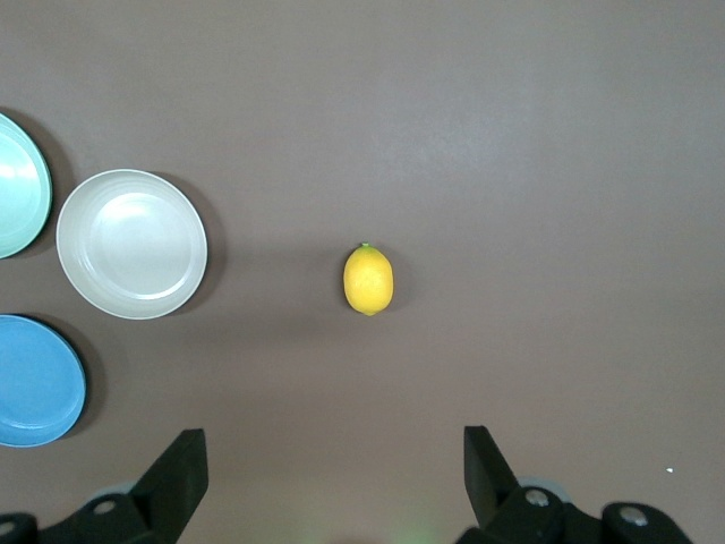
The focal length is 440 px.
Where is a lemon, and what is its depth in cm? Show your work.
Position in the image: (368, 271)
Endpoints: (368, 244), (368, 314)
Size in pixels = 314 - 244 = 70 px
Physical size ≈ 8.9 cm
Depth = focal length · physical size / size in pixels = 440 · 8.9 / 70 = 55.9 cm
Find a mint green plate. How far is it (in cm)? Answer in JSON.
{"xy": [26, 192], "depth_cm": 57.3}
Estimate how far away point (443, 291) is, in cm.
60.1
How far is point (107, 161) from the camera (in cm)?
57.4
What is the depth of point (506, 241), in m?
0.59
